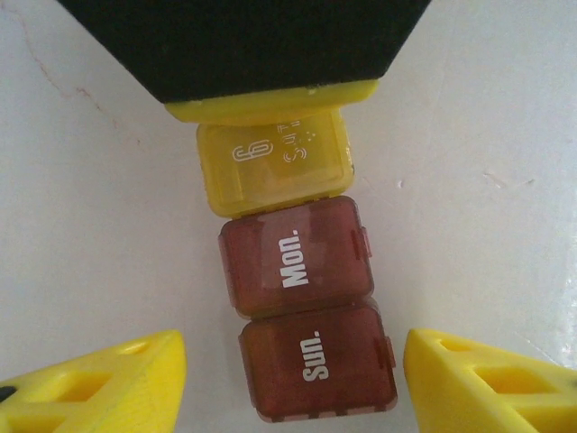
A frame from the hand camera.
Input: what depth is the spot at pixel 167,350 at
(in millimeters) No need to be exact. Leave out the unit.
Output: 79
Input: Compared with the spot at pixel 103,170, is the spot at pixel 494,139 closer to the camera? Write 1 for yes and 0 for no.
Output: 1
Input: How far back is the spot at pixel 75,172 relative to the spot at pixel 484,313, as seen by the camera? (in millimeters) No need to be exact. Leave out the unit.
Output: 29
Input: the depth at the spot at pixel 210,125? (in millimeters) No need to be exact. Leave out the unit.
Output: 95
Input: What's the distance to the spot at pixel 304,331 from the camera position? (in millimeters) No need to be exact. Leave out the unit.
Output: 92
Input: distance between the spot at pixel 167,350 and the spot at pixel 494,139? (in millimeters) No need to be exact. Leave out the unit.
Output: 105
